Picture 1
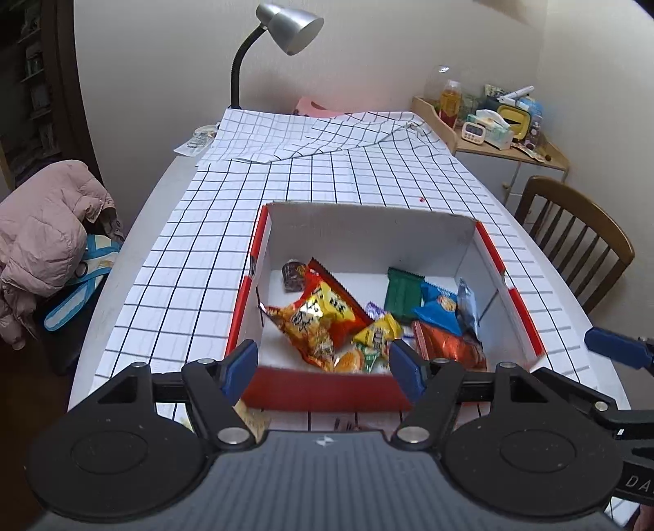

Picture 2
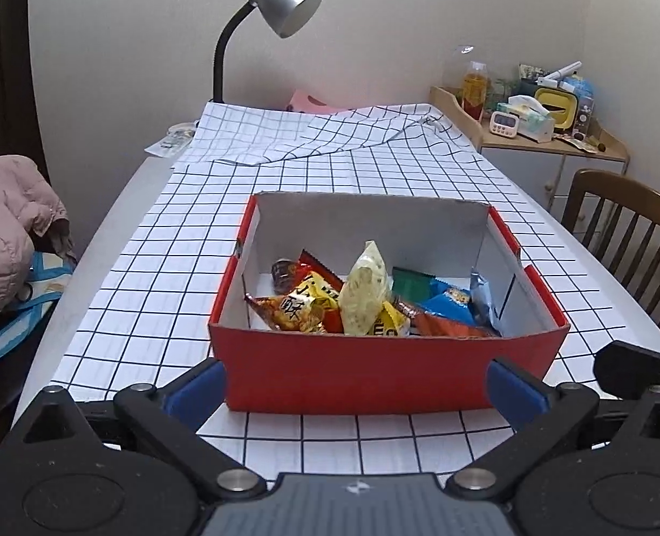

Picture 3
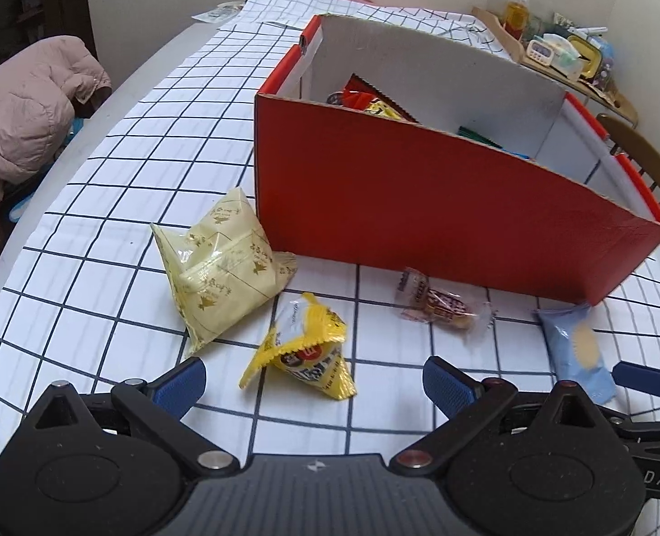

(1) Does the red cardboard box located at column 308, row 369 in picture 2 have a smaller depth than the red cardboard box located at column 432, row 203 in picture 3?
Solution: no
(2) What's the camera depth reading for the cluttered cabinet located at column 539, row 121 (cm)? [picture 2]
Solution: 95.1 cm
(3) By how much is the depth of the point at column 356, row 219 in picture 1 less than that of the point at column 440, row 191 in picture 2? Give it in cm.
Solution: 35.4 cm
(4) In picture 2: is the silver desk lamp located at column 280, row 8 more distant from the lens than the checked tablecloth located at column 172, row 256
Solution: yes
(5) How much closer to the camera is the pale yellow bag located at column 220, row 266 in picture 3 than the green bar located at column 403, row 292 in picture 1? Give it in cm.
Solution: 23.4 cm
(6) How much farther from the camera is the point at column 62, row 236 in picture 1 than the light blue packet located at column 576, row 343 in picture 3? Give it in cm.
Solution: 43.4 cm
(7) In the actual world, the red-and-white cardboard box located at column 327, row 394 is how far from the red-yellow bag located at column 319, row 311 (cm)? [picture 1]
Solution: 8.6 cm
